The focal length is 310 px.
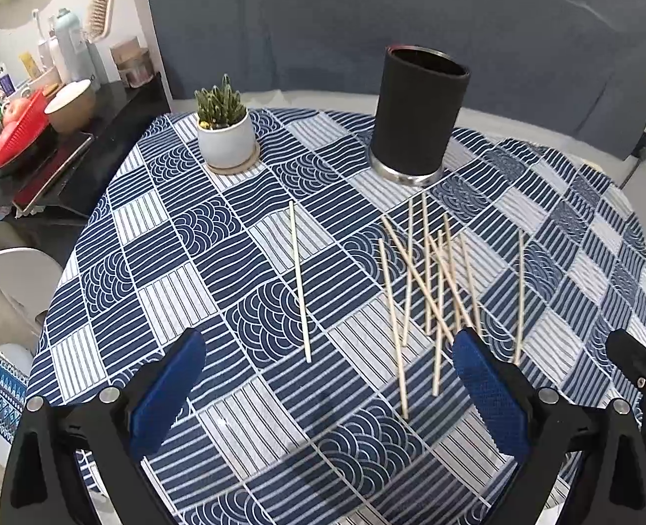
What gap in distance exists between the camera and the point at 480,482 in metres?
0.20

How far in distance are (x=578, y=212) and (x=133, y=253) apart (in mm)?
670

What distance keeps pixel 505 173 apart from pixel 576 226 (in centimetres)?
15.3

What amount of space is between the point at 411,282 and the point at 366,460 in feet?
0.61

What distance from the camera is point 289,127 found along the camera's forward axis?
1.479 feet

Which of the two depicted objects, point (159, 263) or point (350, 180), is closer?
point (159, 263)

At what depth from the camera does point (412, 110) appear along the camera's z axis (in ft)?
1.02

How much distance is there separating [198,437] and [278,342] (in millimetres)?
119

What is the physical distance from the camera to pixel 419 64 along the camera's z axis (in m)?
0.33

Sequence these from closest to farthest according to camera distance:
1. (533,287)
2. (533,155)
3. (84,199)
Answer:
1. (533,287)
2. (84,199)
3. (533,155)

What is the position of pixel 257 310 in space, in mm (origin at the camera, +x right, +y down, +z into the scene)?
(-64, 47, 292)

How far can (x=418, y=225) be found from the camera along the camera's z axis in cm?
35.7

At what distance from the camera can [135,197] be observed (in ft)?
1.22

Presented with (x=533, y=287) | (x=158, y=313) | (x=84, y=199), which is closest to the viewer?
(x=158, y=313)

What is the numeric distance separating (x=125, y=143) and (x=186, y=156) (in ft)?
0.47

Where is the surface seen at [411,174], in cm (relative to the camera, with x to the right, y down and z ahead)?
(11.9, -11.7, 38.8)

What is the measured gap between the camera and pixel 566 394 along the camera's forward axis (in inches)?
9.37

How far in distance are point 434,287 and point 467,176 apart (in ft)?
0.69

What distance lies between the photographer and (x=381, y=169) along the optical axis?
1.310ft

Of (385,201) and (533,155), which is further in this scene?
(533,155)

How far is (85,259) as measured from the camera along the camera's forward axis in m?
0.32

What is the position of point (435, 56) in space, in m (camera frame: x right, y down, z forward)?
(0.147, -0.266, 0.314)

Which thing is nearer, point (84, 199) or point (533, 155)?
point (84, 199)
